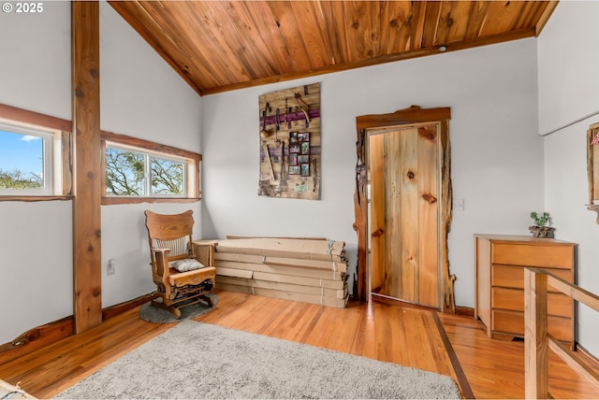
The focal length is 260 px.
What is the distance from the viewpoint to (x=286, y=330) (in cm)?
235

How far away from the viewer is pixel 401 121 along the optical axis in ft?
9.37

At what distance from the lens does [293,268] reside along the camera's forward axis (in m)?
2.98

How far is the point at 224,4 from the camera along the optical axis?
2486mm

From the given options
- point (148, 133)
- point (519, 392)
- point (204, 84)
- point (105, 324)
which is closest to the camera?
point (519, 392)

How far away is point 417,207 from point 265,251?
73.2 inches

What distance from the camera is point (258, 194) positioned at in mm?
3555

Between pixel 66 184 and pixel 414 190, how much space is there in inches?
139

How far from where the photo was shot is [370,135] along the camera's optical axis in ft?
10.5

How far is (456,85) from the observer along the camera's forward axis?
2.69 m

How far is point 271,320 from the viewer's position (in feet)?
8.39

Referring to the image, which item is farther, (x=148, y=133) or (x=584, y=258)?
(x=148, y=133)

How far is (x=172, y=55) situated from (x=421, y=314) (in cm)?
423

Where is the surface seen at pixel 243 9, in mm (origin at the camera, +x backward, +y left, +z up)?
(-2525, 550, 1881)

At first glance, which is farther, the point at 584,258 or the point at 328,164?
the point at 328,164

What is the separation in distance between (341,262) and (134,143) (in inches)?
105

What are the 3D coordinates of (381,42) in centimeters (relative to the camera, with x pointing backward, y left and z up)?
(-276, -88, 170)

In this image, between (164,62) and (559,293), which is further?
(164,62)

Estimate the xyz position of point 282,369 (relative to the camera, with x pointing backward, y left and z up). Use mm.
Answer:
(-1791, 121, -1190)

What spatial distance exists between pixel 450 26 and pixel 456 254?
2286 millimetres

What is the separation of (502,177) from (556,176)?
0.38 m

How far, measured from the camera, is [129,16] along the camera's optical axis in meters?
2.79

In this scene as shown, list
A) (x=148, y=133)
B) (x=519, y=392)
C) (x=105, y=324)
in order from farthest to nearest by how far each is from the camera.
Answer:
(x=148, y=133) → (x=105, y=324) → (x=519, y=392)
